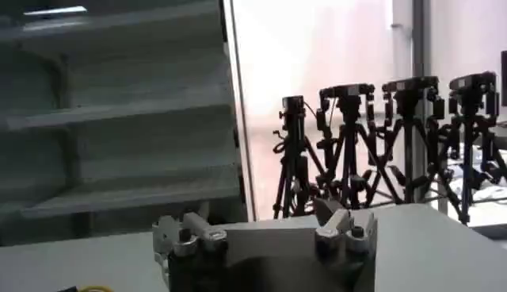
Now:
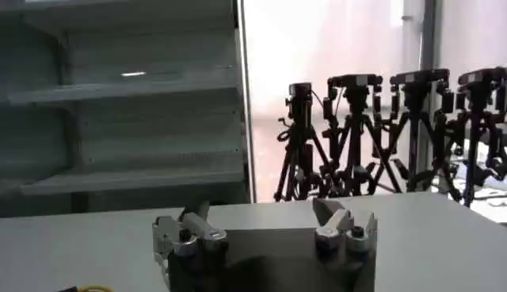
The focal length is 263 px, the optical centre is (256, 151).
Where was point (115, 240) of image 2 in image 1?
[109, 265]
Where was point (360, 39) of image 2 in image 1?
[350, 49]
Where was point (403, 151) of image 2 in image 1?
[399, 158]
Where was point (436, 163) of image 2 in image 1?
[433, 168]
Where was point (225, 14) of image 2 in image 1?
[217, 32]
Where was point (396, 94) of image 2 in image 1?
[389, 101]
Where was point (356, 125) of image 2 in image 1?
[350, 135]
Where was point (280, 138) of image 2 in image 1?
[275, 150]
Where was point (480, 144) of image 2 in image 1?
[474, 147]
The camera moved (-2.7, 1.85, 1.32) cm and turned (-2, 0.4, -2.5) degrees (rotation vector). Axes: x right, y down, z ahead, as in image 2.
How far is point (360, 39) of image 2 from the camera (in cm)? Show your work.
Same point in image 1: (350, 49)
Lens distortion: small
Without the rotation = (350, 49) rotated by (2, -0.4, 2.5) degrees = (354, 43)
Disparity in x = 354 - 360 = -6 px, too small to triangulate
Depth ≈ 154.5 cm
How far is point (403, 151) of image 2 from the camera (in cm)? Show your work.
Same point in image 1: (399, 158)
Lens distortion: small
Without the rotation = (399, 158) rotated by (2, -0.4, 2.5) degrees = (396, 155)
Disparity in x = 396 - 403 = -7 px, too small to triangulate
Depth ≈ 150.5 cm
